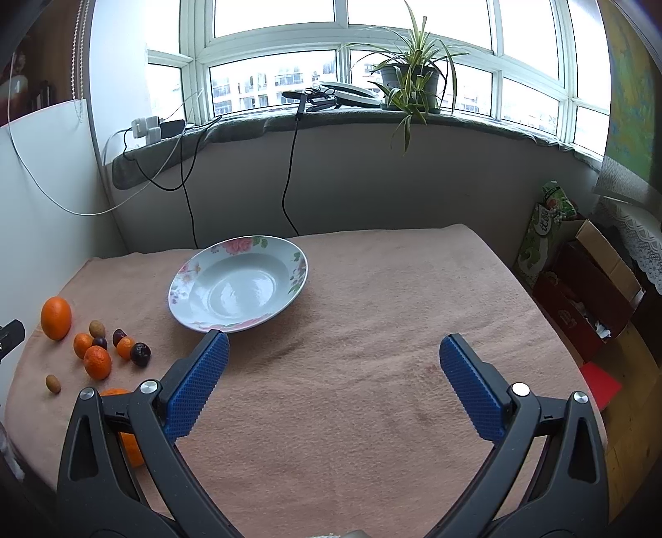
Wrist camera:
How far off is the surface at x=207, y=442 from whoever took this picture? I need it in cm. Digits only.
15.2
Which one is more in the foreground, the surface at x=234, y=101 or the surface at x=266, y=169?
surface at x=266, y=169
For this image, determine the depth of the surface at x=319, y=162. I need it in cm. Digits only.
47.9
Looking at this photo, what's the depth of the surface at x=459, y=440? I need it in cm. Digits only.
14.7
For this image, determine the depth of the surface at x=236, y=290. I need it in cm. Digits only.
30.9
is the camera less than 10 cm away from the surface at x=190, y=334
Nope.
